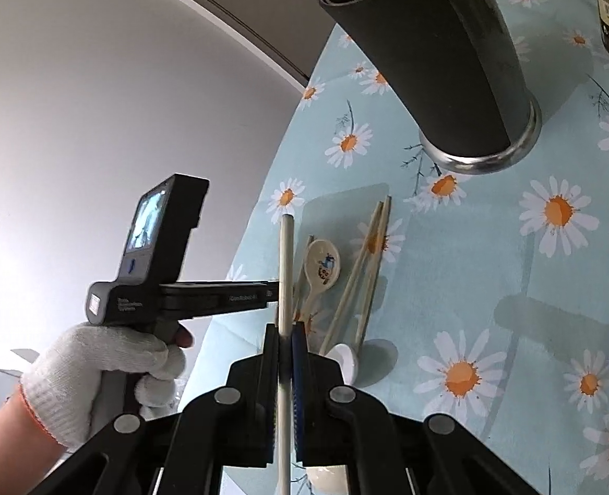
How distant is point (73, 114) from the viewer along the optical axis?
38.70 inches

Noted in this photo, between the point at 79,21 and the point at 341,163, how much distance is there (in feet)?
4.813

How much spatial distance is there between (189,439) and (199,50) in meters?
1.688

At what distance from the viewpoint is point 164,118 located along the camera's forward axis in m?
1.276

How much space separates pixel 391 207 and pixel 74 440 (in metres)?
0.322

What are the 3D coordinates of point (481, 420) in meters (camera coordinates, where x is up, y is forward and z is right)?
(-0.108, 0.160, 0.116)

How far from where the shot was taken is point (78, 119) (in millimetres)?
1004

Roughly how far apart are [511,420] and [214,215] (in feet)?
5.009

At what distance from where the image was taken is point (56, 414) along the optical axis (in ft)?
0.497

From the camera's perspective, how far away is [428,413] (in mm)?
186

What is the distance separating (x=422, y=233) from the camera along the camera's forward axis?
0.244 m

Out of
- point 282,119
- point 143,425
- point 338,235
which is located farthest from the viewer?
point 282,119

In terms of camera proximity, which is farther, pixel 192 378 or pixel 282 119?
pixel 282 119

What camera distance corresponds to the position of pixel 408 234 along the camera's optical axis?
0.829 feet

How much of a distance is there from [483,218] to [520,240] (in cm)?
3.5

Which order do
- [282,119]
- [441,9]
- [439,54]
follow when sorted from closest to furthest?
[441,9] → [439,54] → [282,119]

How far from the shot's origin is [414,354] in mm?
212

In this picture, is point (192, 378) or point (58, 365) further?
point (192, 378)

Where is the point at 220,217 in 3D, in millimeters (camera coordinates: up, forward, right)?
(149, 1563, -418)

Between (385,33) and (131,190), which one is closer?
(385,33)

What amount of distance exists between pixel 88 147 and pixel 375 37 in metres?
1.333

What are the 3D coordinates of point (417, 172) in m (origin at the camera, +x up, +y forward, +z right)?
(0.067, 0.269, 0.101)

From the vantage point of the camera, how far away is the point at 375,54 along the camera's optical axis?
172 millimetres
